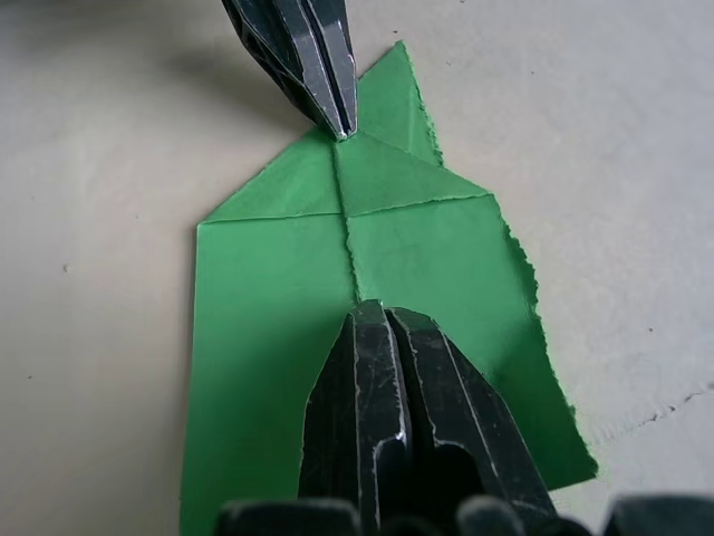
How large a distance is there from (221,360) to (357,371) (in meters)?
0.05

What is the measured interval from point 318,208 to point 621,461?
0.09m

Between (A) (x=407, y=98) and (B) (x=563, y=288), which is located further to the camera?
(A) (x=407, y=98)

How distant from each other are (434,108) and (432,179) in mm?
29

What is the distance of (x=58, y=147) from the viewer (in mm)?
133

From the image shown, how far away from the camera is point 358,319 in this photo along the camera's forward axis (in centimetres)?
8.1

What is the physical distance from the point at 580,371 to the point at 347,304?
0.184ft

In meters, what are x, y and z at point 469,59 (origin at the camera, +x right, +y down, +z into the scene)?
(0.038, -0.070, 0.147)

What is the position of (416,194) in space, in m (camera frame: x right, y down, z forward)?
(0.017, -0.020, 0.122)

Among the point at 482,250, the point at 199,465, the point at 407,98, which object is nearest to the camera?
the point at 199,465

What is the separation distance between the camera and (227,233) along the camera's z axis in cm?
12.0

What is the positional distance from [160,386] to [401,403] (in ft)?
0.21

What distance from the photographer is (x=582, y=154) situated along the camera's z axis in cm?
12.6

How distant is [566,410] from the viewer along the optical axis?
9.4 cm

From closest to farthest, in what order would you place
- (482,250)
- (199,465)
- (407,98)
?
(199,465)
(482,250)
(407,98)

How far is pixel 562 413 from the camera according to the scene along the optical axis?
94 mm

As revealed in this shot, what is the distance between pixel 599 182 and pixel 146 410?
0.429 feet

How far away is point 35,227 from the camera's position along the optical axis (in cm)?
11.9

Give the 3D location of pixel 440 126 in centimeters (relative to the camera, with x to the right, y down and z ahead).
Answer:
(2.6, -4.3, 13.4)

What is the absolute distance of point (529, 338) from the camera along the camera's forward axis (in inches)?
4.01

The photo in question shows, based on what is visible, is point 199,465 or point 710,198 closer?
point 199,465

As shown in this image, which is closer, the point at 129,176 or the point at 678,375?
the point at 678,375

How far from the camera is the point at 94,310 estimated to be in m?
0.11
